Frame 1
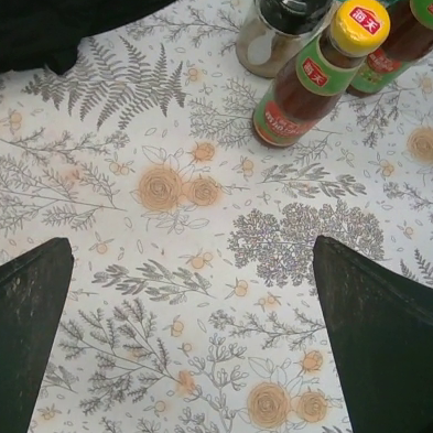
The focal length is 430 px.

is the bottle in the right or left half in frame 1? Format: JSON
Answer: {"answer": "right"}
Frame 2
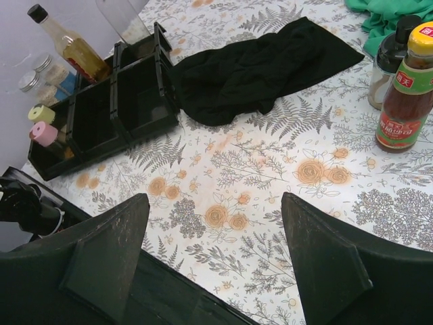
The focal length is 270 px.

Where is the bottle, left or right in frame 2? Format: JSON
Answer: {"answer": "left"}
